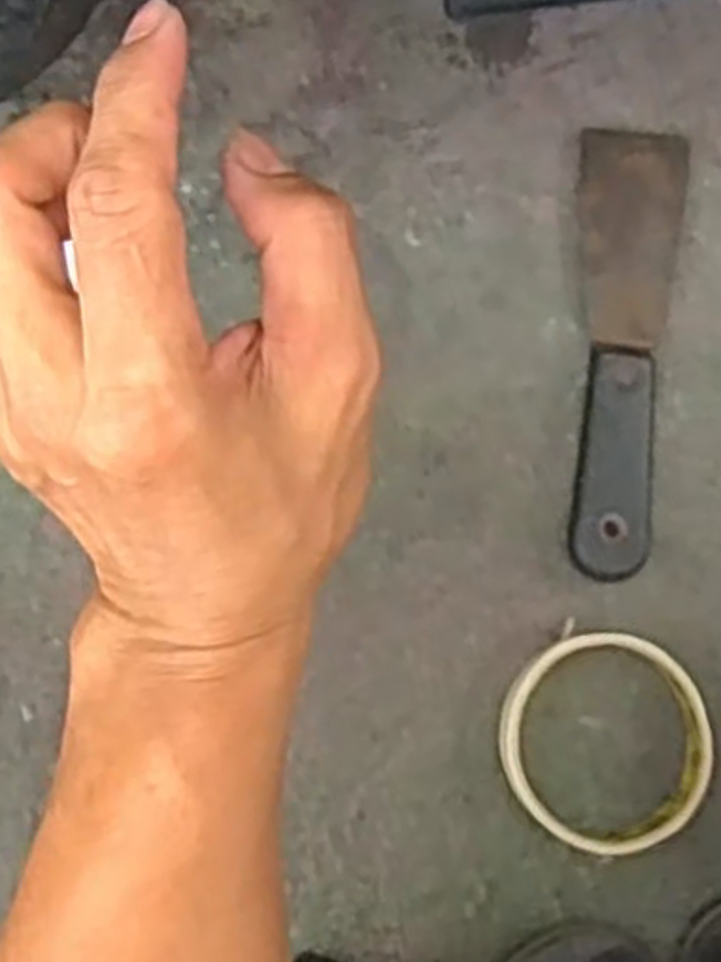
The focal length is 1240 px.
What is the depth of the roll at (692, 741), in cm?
50.5
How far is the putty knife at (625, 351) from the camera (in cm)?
53.7
